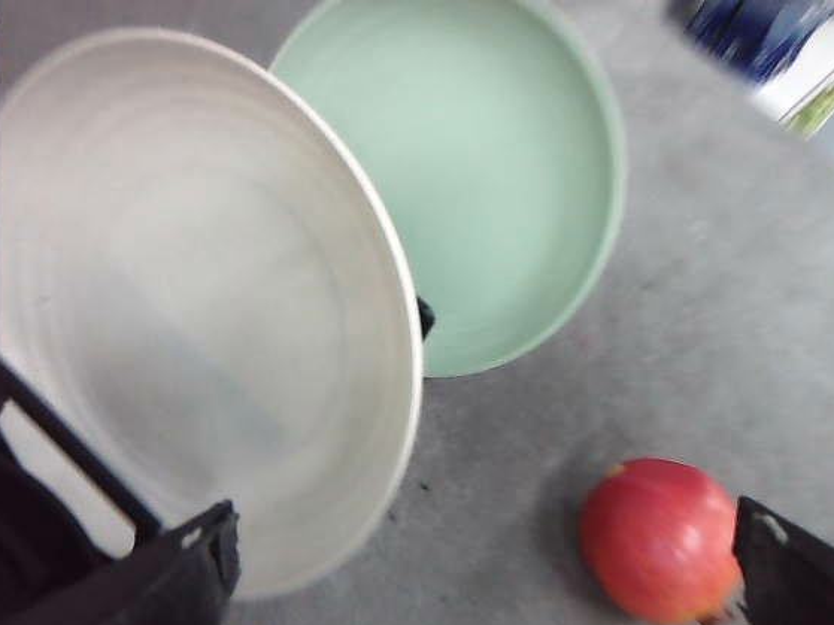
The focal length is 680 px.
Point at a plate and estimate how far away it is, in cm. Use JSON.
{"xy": [205, 297], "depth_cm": 27.1}
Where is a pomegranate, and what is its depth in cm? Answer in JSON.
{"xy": [655, 530], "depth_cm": 32.7}
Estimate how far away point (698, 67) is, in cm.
77.2
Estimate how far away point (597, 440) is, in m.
0.430
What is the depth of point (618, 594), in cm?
34.1
